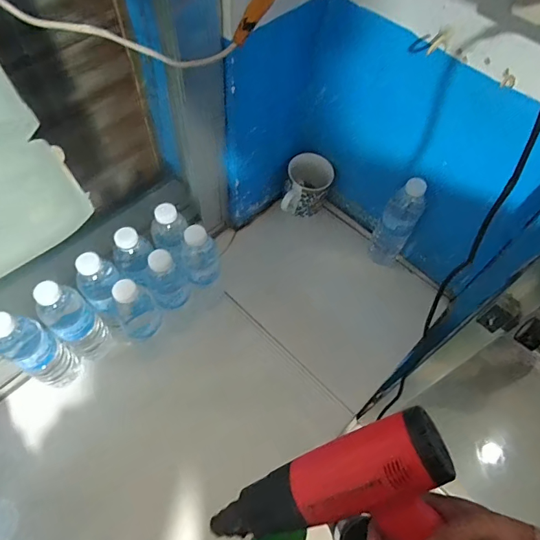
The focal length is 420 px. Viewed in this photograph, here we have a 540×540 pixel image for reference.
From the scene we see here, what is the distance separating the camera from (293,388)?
717 millimetres

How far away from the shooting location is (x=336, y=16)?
1.947 ft

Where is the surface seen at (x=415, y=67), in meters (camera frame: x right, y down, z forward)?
(0.199, -0.277, 0.568)

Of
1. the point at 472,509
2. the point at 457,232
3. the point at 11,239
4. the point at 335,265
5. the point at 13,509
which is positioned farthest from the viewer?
the point at 335,265

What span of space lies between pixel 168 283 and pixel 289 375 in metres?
0.266

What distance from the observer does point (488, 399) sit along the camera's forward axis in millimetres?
1424

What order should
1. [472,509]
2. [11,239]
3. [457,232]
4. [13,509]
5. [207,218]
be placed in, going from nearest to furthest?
[472,509]
[11,239]
[13,509]
[457,232]
[207,218]

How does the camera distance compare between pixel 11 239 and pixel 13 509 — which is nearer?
pixel 11 239

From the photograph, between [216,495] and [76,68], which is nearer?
[216,495]

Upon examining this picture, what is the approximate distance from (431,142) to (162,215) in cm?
41.5

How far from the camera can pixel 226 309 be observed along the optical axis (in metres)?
0.753

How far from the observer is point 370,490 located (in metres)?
0.385

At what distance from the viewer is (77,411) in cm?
66.3

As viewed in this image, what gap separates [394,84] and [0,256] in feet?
1.896

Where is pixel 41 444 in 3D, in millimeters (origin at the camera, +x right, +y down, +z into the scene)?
(-346, 264, 630)

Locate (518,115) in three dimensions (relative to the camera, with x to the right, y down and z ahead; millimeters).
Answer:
(302, -187, 505)

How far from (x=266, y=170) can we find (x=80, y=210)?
1.228 ft

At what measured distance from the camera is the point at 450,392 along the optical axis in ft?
4.617

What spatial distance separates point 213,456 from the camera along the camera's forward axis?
0.662 metres

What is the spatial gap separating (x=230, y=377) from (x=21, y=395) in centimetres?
33.1

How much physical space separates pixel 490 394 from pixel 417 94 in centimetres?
121.7

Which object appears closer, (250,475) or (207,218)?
(250,475)

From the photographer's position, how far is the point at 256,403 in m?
0.713
